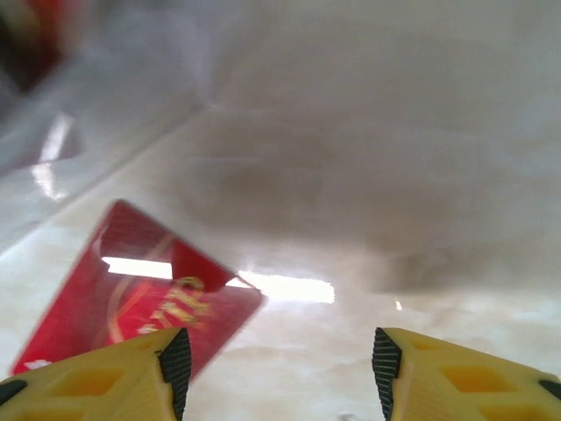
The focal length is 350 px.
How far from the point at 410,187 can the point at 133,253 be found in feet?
0.27

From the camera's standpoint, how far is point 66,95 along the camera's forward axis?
0.09m

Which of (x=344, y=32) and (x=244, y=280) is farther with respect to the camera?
(x=244, y=280)

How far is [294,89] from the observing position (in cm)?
8.6

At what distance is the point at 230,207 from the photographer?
98 millimetres

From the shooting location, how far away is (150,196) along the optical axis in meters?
0.10

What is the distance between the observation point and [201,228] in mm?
100

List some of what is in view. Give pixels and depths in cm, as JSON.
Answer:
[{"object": "red card", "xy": [124, 299], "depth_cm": 11.0}]

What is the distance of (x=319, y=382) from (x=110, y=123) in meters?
0.11

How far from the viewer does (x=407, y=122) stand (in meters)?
0.09

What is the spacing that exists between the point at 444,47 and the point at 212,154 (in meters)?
0.06

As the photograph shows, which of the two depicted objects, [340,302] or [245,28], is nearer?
[245,28]

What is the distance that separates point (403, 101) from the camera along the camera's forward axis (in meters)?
0.09

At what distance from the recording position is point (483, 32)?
0.262 feet

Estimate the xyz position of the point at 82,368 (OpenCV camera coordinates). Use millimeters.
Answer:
(-40, 31, 69)

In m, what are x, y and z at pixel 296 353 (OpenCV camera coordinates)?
(0.005, 0.047, 0.116)

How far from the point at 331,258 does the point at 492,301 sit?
0.05 m

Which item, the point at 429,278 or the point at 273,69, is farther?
the point at 429,278
